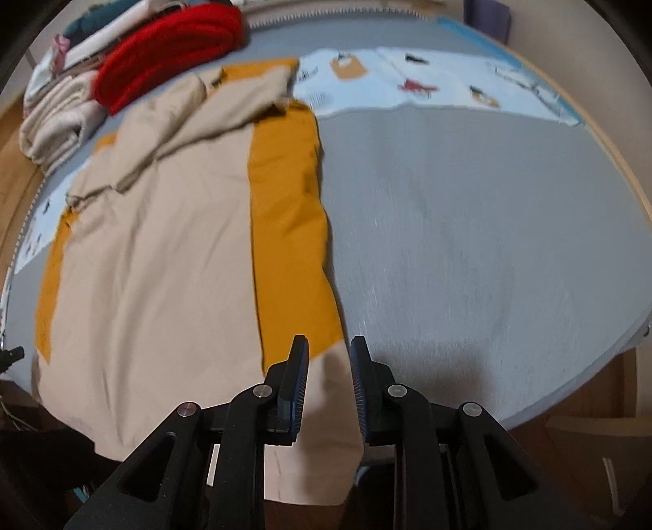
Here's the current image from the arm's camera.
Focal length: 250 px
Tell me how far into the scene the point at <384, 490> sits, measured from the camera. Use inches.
6 inches
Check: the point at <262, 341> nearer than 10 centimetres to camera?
no
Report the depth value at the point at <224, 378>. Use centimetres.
18 centimetres
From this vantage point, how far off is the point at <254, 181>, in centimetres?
25 centimetres
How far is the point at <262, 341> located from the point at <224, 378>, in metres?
0.05 metres
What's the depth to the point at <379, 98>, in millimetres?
306 millimetres
